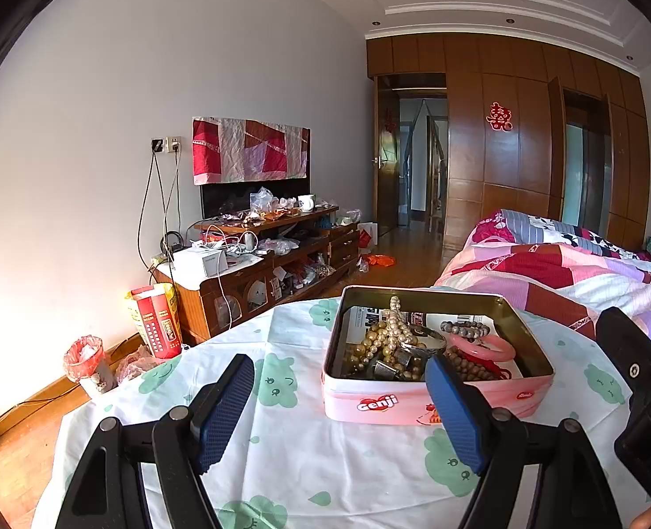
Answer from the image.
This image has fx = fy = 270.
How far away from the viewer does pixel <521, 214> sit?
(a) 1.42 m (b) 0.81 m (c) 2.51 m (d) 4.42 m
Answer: (a) 1.42 m
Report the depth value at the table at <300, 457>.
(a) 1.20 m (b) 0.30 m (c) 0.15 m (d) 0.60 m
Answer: (c) 0.15 m
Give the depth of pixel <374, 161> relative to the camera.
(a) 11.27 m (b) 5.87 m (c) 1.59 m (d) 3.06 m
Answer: (d) 3.06 m
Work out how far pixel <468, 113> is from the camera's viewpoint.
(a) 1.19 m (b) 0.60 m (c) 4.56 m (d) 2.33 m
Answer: (d) 2.33 m
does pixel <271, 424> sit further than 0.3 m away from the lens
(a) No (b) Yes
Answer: (a) No
